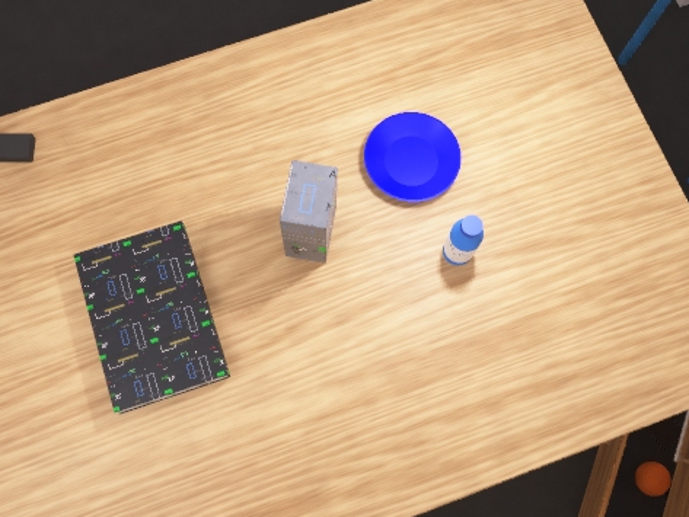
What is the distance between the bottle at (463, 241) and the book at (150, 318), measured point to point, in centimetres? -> ~47.0 cm
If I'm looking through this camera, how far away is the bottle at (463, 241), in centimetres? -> Roughly 113.5 cm.
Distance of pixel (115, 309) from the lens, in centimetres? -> Close to 117.0 cm.
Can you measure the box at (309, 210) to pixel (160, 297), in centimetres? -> I'd say 27.8 cm.
